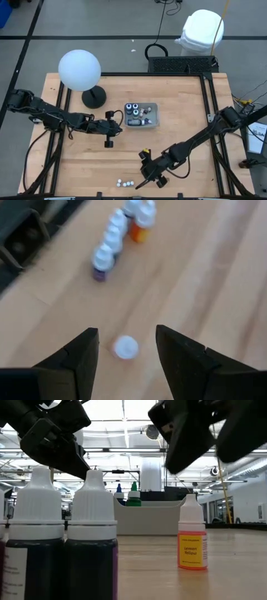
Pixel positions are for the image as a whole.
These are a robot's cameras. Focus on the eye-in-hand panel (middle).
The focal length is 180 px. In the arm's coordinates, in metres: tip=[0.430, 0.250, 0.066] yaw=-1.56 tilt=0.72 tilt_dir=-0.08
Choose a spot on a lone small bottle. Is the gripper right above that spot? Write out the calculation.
Lone small bottle: pixel (125, 347)
Spot straight below the gripper: (121, 338)
Error right in the picture: about 0.004 m
Error up in the picture: about -0.006 m
Picture right, in the arm's axes = (cos(yaw), sin(yaw)) = (cos(-1.56), sin(-1.56)) = (0.011, -1.000)
Picture up, in the arm's axes = (-sin(yaw), cos(yaw)) = (1.000, 0.011)
Move = error right * picture right + error up * picture up = 0.004 * (0.011, -1.000) + (-0.006) * (1.000, 0.011) = (-0.006, -0.004) m
Target = tip + move = (0.430, 0.250) + (-0.006, -0.004) = (0.424, 0.246) m
Length of the move = sqrt((-0.006)^2 + (-0.004)^2) = 0.007 m
Lined up (within 0.02 m)? 0.007 < 0.02, so yes
